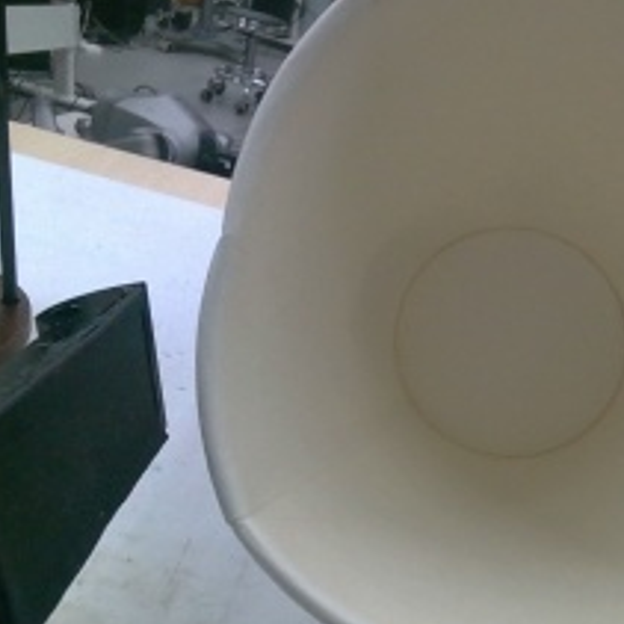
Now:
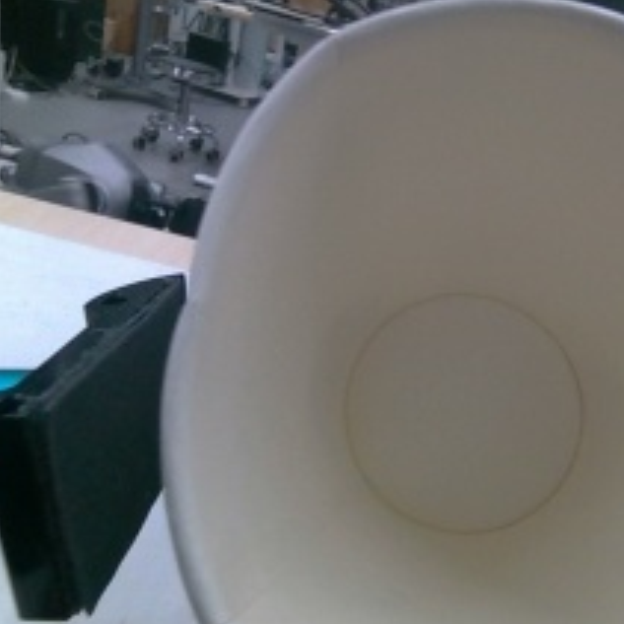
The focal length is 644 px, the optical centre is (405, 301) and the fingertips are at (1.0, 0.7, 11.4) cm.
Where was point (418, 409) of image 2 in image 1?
[470, 341]
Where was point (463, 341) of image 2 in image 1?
[517, 274]
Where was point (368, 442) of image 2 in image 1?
[419, 371]
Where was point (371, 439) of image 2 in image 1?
[422, 368]
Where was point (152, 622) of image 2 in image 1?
[213, 544]
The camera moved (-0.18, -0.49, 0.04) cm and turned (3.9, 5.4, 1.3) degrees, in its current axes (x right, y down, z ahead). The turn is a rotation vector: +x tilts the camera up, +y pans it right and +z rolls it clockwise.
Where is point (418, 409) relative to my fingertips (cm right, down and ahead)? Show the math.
In image 1: (470, 341)
Lens distortion: small
With the camera's turn undone = (470, 341) rotated by (-3.9, -5.4, -1.3) degrees = (411, 384)
Disparity in y = 384 - 409 = -25 px
Pixels from centre = 384 - 301 = 83 px
Depth = (focal length × move down - pixels from centre × move ahead) / disparity = (644 × (-0.49) - 83 × 0.04) / (-25) = (-315.56 - 3.32) / (-25) = -318.88 / (-25) = 12.8 cm
Right of the camera = (x - centre x) × depth / focal length = (418 - 405) × 12.8 / 644 = 0.3 cm
Down from the camera = (y - centre y) × depth / focal length = (409 - 301) × 12.8 / 644 = 2.1 cm
From the fingertips = (right, down, depth) - fingertips = (0.3, 2.1, 12.8) - (1.0, 0.7, 11.4) = (-0.7, 1.4, 1.4) cm
Between the fingers? maybe
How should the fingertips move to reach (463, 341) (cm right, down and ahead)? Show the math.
In image 1: (517, 274)
Lens distortion: small
With the camera's turn undone = (517, 274) rotated by (-3.9, -5.4, -1.3) degrees = (455, 316)
Disparity in y = 316 - 341 = -25 px
Pixels from centre = 316 - 301 = 15 px
Depth = (focal length × move down - pixels from centre × move ahead) / disparity = (644 × (-0.49) - 15 × 0.04) / (-25) = (-315.56 - 0.6) / (-25) = -316.16 / (-25) = 12.6 cm
Right of the camera = (x - centre x) × depth / focal length = (463 - 405) × 12.6 / 644 = 1.1 cm
Down from the camera = (y - centre y) × depth / focal length = (341 - 301) × 12.6 / 644 = 0.8 cm
From the fingertips = (right, down, depth) - fingertips = (1.1, 0.8, 12.6) - (1.0, 0.7, 11.4) = (0.1, 0.1, 1.2) cm
Between the fingers? maybe
